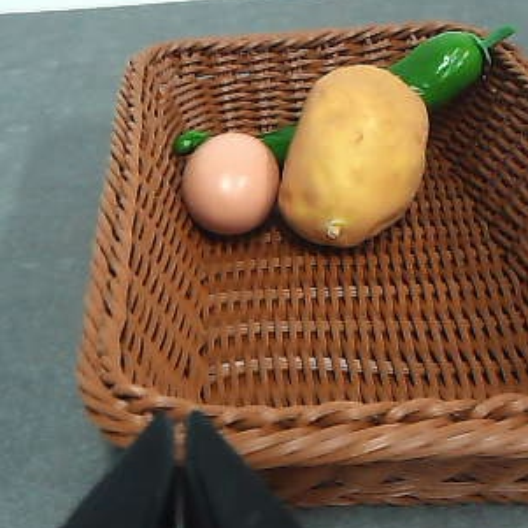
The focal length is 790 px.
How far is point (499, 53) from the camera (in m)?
0.391
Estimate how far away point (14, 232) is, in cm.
39.8
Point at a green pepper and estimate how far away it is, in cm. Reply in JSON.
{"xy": [449, 60], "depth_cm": 38.7}
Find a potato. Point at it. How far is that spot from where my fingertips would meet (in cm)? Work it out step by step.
Where the fingertips would meet: at (186, 435), depth ≈ 12.3 cm
Potato: at (355, 156), depth ≈ 31.1 cm
Forward = object depth - fingertip depth = 31.1 - 12.3 = 18.8 cm
Right of the fingertips ≈ 6.8 cm
Down from the fingertips ≈ -6.4 cm
Straight-line distance = √(forward² + right² + down²) = √(18.8² + 6.8² + (-6.4)²) = 21.0 cm
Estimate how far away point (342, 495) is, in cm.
23.6
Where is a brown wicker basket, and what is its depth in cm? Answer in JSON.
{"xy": [520, 344], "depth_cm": 29.5}
